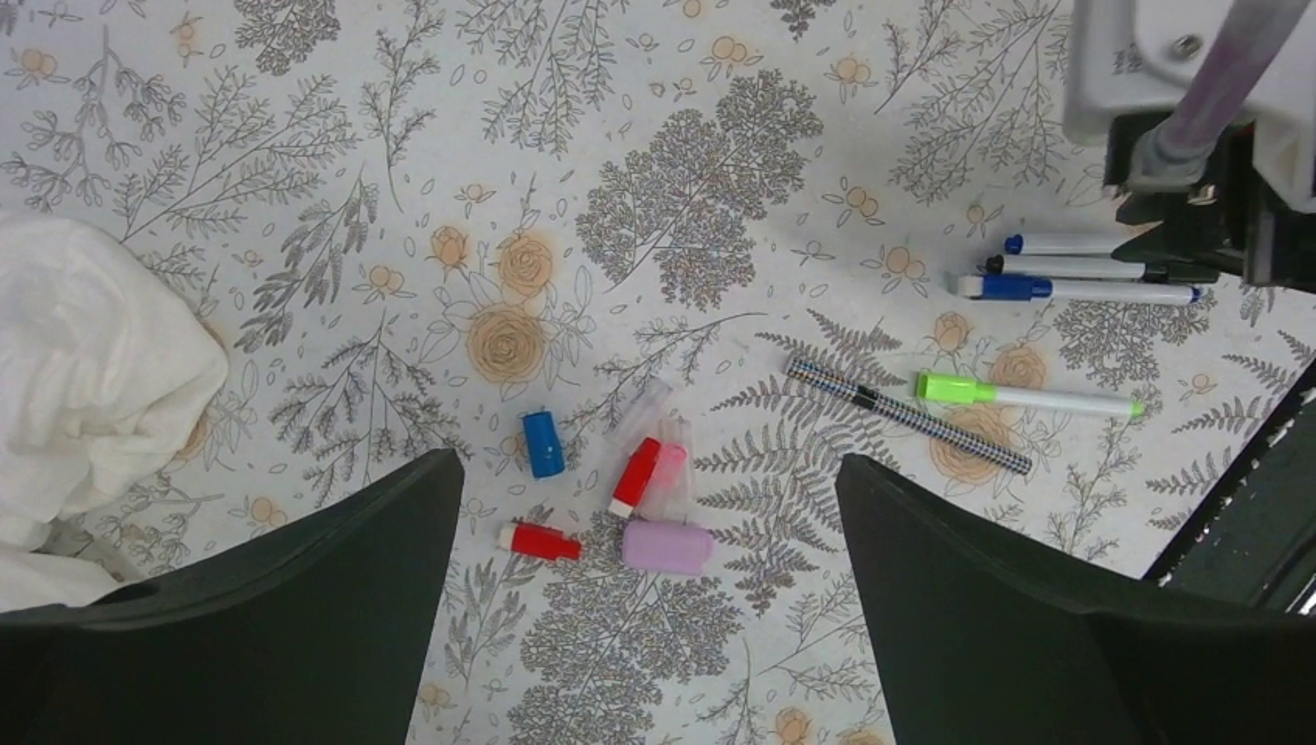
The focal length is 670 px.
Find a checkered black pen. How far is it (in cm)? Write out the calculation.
Position in the image: (801, 368)
Edge pixels: (788, 364), (1031, 468)
Size in pixels = √((1031 − 788)² + (468 − 364)²) = 264 px
True size ≈ 13.0 cm
Distance from the camera = focal length × true size ÷ size in pixels = 670 × 13.0 ÷ 264 = 33.0 cm
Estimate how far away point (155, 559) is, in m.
0.352
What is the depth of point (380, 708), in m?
0.106
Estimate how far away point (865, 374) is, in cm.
33.1
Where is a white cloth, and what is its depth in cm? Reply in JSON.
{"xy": [112, 360], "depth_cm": 30.8}
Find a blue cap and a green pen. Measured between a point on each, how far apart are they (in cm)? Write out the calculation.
Blue cap: pixel (540, 433), depth ≈ 32.6 cm
Green pen: pixel (947, 388), depth ≈ 31.8 cm
Gap across the image ≈ 19.7 cm
Depth gap = 32.6 − 31.8 = 0.8 cm
Distance = √(gap across the image² + depth gap²) = √(19.7² + 0.8²) = 19.7 cm
